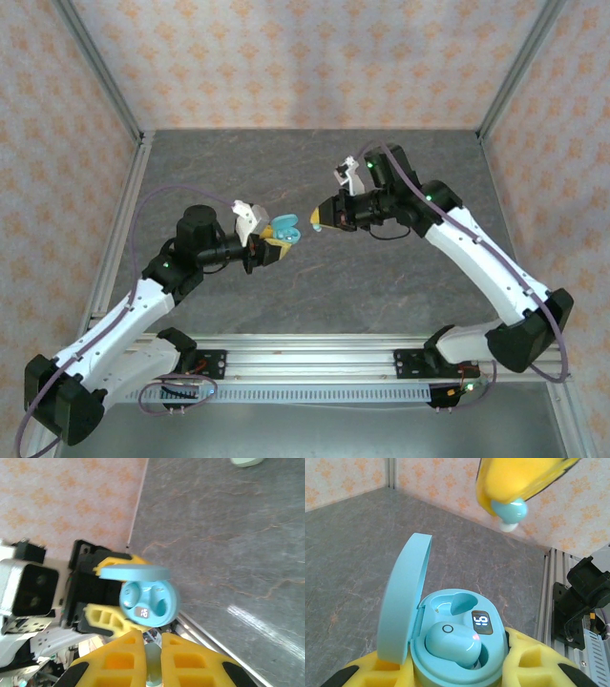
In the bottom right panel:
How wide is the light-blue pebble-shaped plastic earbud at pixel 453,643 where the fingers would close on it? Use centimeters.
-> 1.3 cm.
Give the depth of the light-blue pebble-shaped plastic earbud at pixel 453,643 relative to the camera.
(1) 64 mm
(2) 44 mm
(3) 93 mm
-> (1)
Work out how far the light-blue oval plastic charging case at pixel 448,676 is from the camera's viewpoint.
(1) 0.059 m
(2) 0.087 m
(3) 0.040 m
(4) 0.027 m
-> (1)
